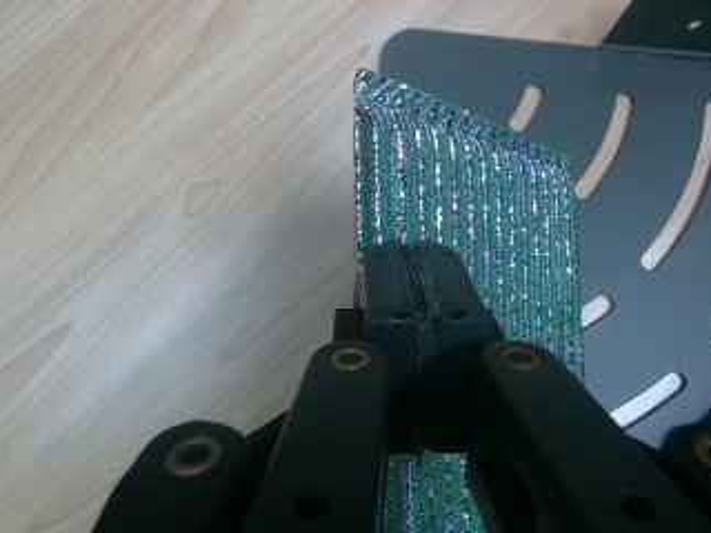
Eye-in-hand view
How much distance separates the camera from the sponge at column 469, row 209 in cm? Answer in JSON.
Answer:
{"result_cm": 14.4}
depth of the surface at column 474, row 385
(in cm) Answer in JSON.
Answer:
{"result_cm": 7.8}
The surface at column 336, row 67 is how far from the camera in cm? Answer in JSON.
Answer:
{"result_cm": 21.8}
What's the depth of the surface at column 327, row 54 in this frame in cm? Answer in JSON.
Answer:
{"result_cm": 22.0}
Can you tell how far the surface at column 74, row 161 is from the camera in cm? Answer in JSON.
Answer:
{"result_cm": 21.0}
